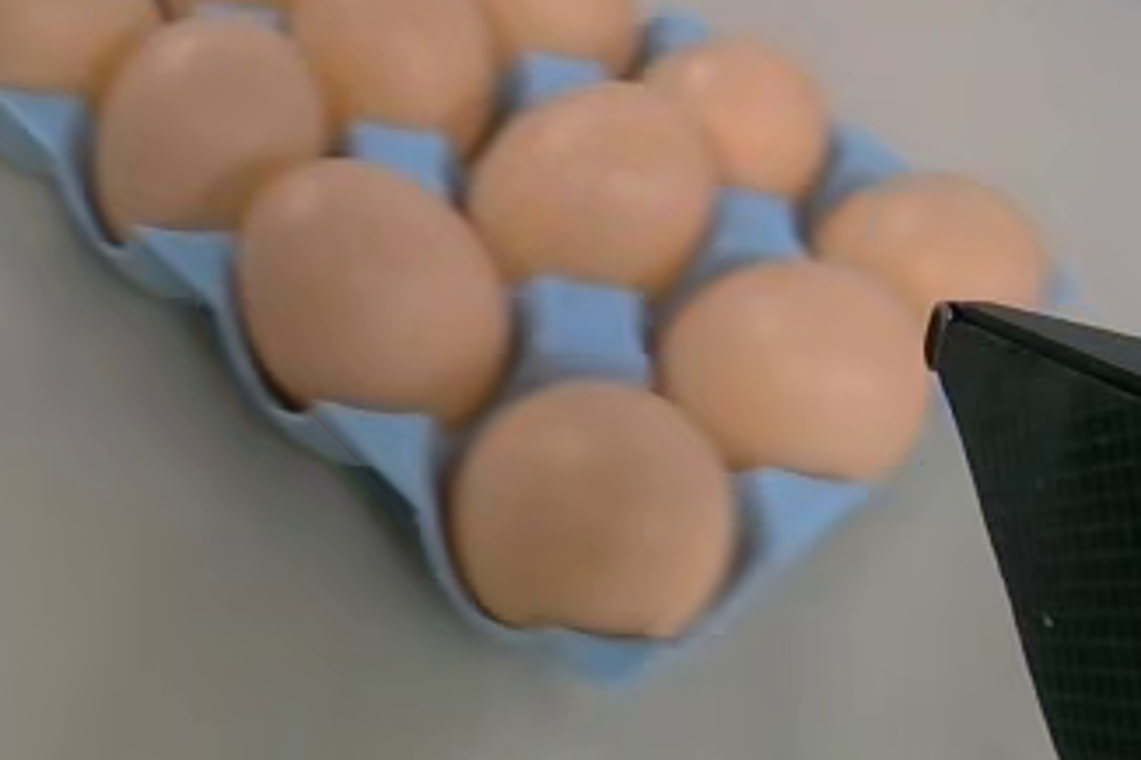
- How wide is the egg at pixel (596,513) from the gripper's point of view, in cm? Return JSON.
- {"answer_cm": 4.3}
